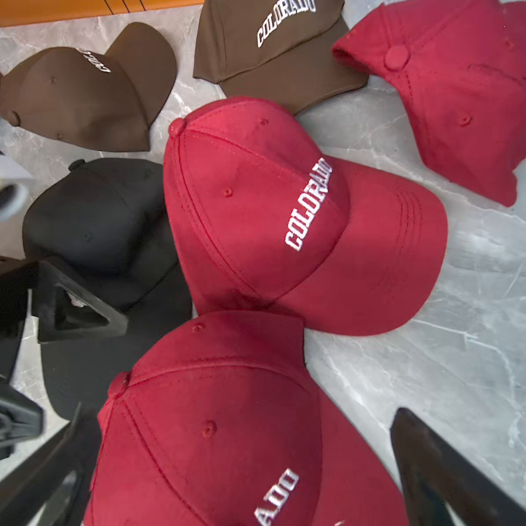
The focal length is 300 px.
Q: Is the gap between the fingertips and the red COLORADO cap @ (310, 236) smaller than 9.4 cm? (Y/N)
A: N
